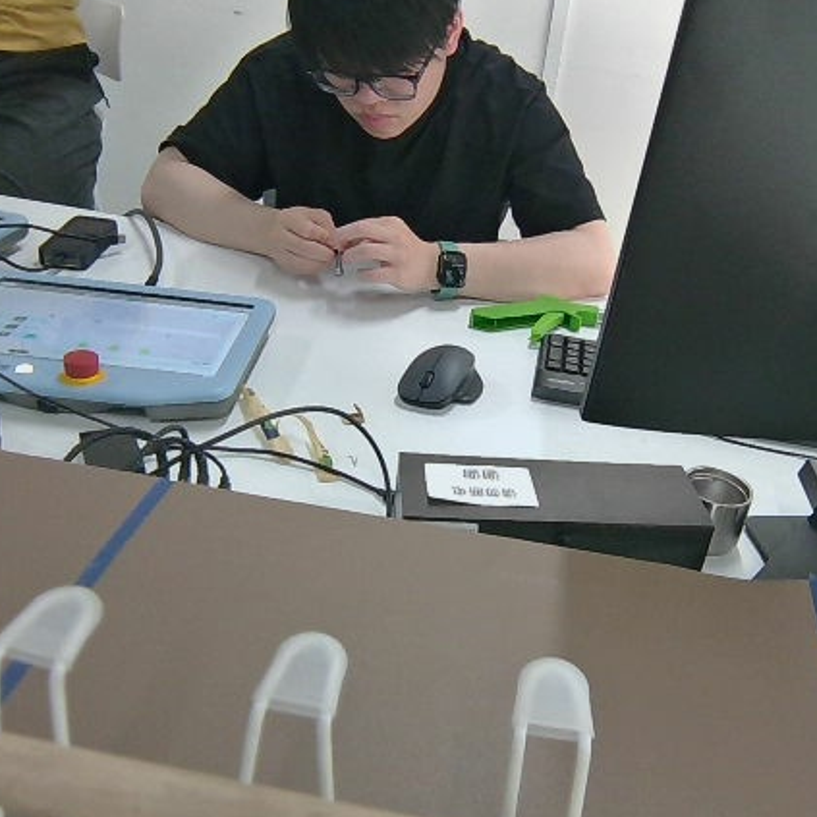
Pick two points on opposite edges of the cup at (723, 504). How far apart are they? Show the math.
Actual size ~ 6.7 cm
Edges: (715, 467), (733, 546)
Size in pixels = sqrt((733 - 715)**2 + (546 - 467)**2) = 81 px
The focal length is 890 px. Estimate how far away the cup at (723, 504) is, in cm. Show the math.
Distance = focal length * actual size / size in pixels = 890 * 6.7 / 81 = 73.6 cm
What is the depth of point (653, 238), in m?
0.54
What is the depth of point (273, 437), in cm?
77.8
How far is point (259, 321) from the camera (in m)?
0.91
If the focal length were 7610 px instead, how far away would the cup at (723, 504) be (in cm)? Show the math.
Distance = focal length * actual size / size in pixels = 7610 * 6.7 / 81 = 629.5 cm
